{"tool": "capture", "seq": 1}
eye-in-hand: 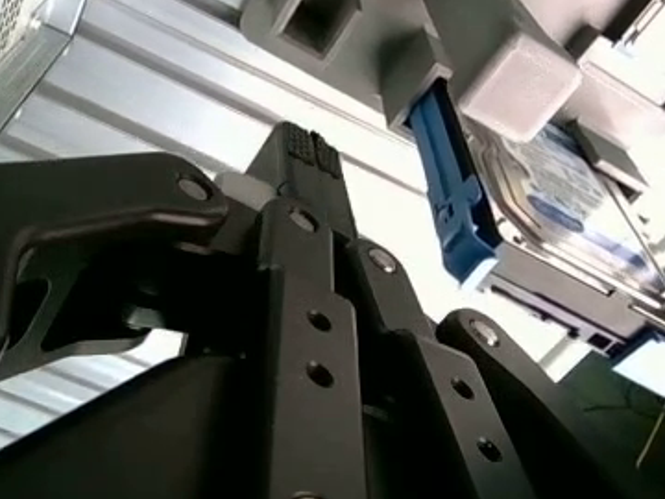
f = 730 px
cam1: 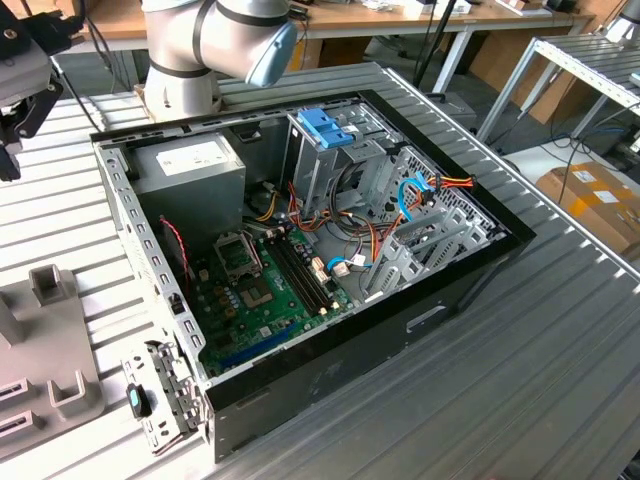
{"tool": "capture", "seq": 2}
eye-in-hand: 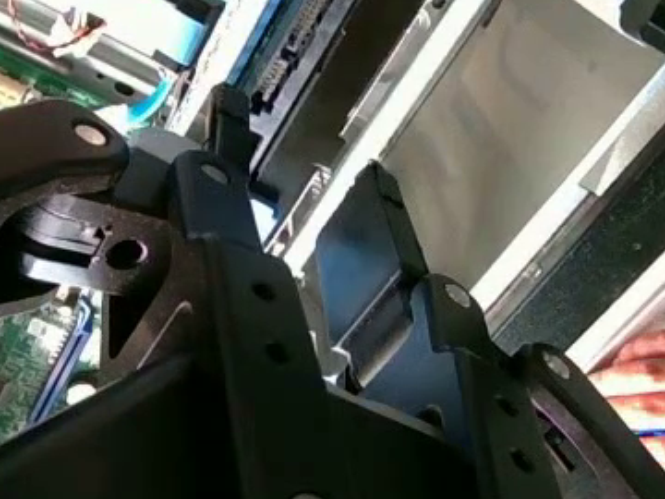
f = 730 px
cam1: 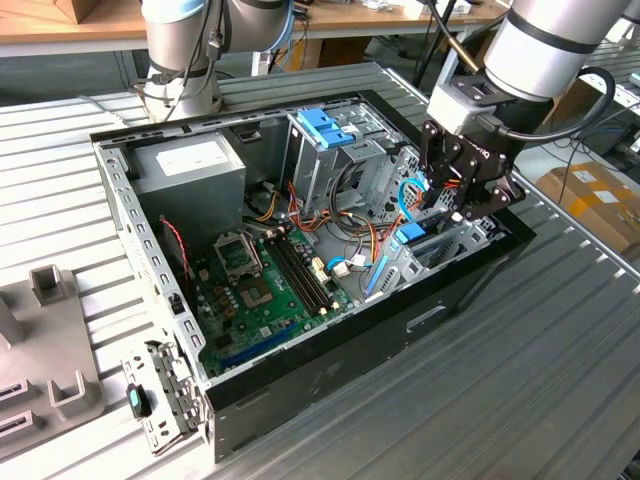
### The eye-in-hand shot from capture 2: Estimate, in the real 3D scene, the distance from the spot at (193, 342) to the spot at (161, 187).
Around 0.035 meters.

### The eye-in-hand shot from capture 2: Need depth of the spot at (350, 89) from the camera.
It's about 0.163 meters away.

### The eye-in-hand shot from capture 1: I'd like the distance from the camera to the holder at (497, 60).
I'd say 0.214 meters.

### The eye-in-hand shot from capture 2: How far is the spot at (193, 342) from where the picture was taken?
Depth: 0.087 meters.

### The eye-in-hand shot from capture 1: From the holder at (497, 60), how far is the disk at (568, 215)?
~0.091 meters

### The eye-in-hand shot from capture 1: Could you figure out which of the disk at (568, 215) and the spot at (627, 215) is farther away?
The spot at (627, 215) is the farther one.

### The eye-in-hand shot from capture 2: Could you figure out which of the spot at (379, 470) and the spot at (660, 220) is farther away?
The spot at (660, 220) is farther.

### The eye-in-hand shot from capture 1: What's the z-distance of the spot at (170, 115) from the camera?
The depth is 0.377 meters.

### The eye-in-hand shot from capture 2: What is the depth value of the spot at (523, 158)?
Estimated at 0.226 meters.

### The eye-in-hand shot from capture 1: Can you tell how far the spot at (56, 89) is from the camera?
Around 0.365 meters.

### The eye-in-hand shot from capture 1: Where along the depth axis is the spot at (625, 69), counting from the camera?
Somewhere near 0.356 meters.

